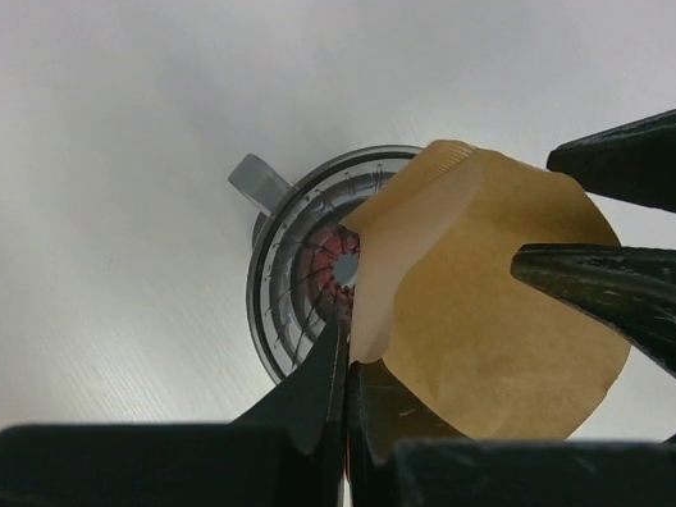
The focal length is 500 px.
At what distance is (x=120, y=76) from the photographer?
347mm

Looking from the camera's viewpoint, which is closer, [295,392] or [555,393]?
[295,392]

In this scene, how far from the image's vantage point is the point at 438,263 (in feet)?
0.450

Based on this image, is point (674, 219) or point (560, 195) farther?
point (674, 219)

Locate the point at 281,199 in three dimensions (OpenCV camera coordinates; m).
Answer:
(-0.020, -0.019, 0.174)

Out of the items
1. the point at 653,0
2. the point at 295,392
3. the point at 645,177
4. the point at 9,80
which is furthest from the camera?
the point at 653,0

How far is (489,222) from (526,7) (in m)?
0.337

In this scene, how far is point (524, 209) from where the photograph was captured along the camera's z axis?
0.127m

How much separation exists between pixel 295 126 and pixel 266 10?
8.1cm

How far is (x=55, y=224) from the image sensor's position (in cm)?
34.8

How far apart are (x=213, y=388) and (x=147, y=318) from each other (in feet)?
0.235

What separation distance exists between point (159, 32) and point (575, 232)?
12.63 inches

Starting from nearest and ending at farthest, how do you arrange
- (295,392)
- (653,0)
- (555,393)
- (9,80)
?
1. (295,392)
2. (555,393)
3. (9,80)
4. (653,0)

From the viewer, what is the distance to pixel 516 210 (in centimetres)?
12.8

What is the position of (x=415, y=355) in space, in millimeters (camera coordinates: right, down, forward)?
(22, 30, 144)

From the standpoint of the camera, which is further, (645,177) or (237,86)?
(237,86)

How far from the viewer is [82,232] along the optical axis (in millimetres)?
351

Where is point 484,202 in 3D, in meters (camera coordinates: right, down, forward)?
(0.037, -0.013, 0.126)

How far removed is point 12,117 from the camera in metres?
0.337

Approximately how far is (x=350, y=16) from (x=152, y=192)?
191mm

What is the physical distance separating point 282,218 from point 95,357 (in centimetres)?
25.8

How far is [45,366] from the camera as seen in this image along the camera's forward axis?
354 millimetres

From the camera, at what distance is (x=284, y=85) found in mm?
366
